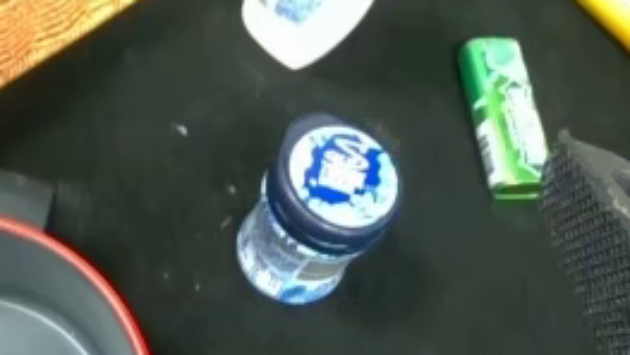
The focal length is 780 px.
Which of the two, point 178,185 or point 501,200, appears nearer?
point 178,185

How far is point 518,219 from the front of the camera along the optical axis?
0.388 meters

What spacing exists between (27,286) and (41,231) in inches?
1.38

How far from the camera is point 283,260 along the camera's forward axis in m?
0.304

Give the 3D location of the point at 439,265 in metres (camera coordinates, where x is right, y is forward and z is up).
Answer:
(0.055, 0.365, -0.040)

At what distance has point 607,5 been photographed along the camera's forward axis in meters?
0.443

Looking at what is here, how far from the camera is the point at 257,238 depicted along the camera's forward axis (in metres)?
0.314

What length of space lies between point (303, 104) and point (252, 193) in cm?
5.7

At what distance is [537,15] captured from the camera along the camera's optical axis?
0.452m

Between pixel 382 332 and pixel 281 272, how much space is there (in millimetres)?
59

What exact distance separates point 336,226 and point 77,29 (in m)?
0.173

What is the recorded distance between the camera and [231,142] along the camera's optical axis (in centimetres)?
36.3

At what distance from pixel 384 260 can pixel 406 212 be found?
28mm

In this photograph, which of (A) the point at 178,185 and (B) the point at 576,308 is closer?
(A) the point at 178,185

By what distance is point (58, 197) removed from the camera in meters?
0.325

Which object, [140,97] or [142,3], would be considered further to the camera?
[142,3]

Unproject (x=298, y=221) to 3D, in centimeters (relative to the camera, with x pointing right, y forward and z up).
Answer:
(-0.7, 27.4, -1.6)

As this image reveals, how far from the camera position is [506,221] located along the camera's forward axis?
38.6 centimetres

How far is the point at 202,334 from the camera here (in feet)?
1.045

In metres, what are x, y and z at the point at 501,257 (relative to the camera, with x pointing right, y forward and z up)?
(0.085, 0.376, -0.038)

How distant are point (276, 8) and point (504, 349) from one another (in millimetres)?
184
